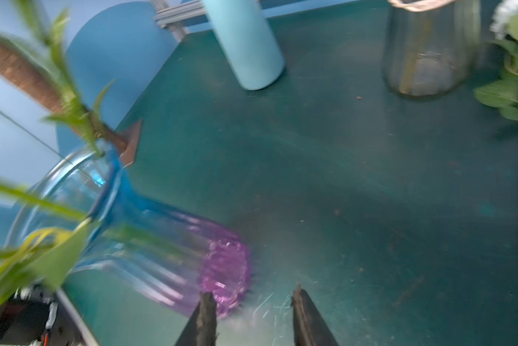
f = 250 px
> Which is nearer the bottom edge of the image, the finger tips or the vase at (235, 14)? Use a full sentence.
The finger tips are closer to the bottom edge than the vase at (235, 14).
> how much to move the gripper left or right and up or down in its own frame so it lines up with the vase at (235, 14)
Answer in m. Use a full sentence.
To line the gripper up with the vase at (235, 14) in its own frame, it should move 0.025 m to the left and 0.118 m up.
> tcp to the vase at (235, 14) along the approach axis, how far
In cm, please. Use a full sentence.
Moving straight along its axis, the tool tip reaches the level of the vase at (235, 14) after 39.2 cm.
